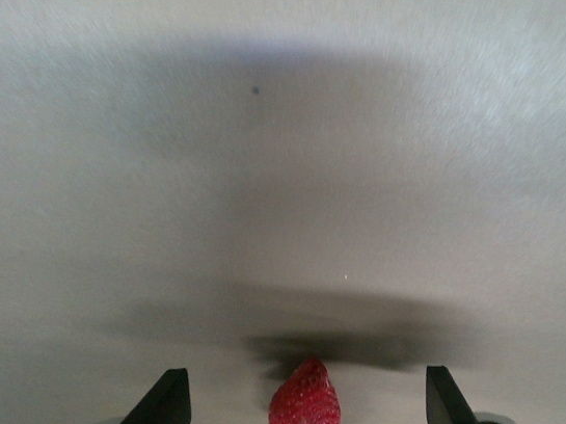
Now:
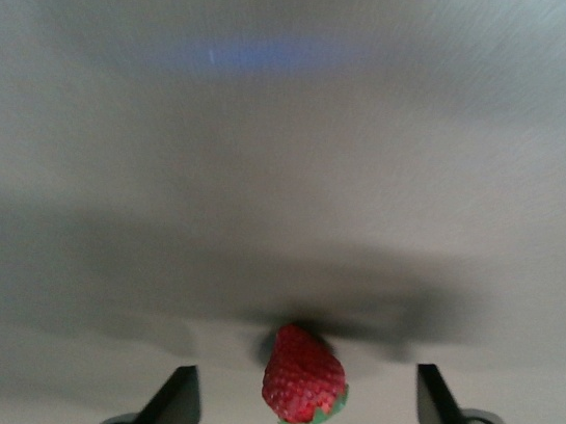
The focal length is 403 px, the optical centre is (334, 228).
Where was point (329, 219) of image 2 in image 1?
[421, 383]
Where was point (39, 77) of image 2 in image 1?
[221, 289]
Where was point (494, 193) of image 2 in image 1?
[549, 362]
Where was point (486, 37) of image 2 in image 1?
[535, 263]
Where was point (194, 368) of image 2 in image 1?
on the gripper
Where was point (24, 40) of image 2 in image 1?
[217, 268]
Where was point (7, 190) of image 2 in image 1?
[174, 363]
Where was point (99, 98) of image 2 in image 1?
[259, 302]
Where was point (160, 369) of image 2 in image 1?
out of view
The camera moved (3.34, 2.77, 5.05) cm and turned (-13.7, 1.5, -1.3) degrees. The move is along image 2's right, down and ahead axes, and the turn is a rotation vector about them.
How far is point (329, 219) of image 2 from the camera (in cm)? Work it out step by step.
In image 1: (421, 383)
Lens distortion: small
With the camera's turn undone = (421, 383) rotated by (13.7, -1.5, 1.3) degrees = (403, 281)
Parallax in x = 403 - 329 = 74 px
Pixels from centre = 403 - 334 = 69 px
Depth = (focal length * move right - pixels from centre * move ahead) / parallax = (403 * 3.34 - 69 * 5.05) / 74 = (1346.02 - 348.45) / 74 = 997.57 / 74 = 13.5 cm
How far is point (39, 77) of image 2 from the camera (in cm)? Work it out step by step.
In image 1: (221, 289)
Lens distortion: small
With the camera's turn undone = (221, 289) rotated by (13.7, -1.5, 1.3) degrees = (210, 189)
Parallax in x = 210 - 39 = 171 px
Pixels from centre = 210 - 334 = -124 px
Depth = (focal length * move right - pixels from centre * move ahead) / parallax = (403 * 3.34 - (-124) * 5.05) / 171 = (1346.02 - (-626.2)) / 171 = 1972.22 / 171 = 11.5 cm
